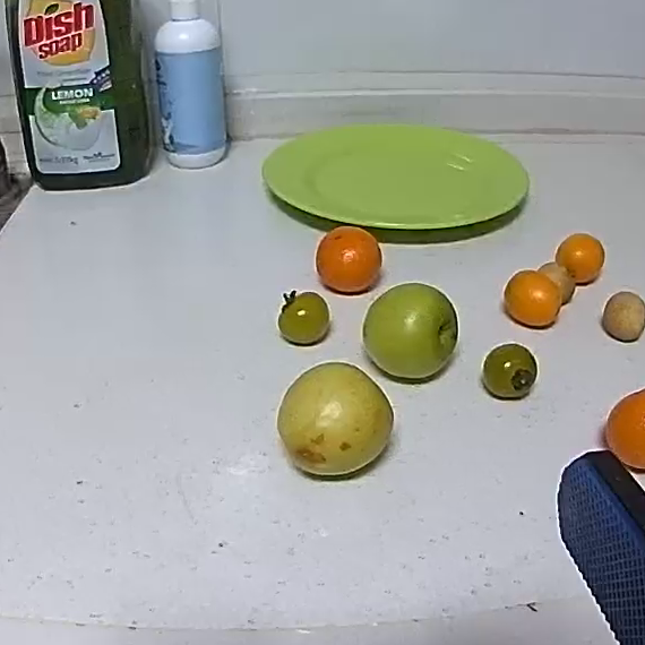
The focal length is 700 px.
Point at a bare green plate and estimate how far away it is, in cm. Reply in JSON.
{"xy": [396, 180], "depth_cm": 58.0}
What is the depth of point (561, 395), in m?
0.338
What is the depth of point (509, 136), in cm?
69.1
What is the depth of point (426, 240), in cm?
49.4
